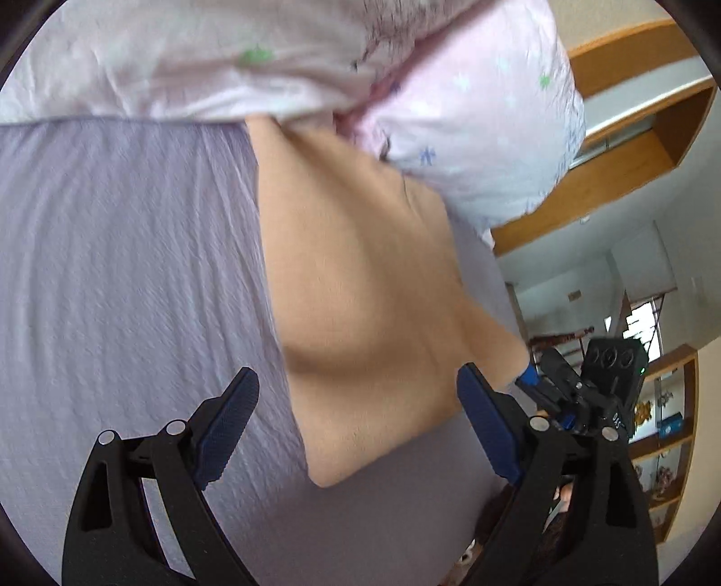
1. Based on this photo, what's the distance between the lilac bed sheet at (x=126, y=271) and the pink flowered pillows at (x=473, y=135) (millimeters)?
358mm
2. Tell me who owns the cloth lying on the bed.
The photo can't show who owns the cloth.
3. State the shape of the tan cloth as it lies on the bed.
It is an uneven, roughly four-sided shape with one corner pulled out to the side.
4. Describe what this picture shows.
A wide-angle view shows a gripper's two jaws over a bed with a greyish-purple sheet, a tan cloth and printed pillows, while a second black gripper holds a corner of the cloth and wooden shelves stand in the background.
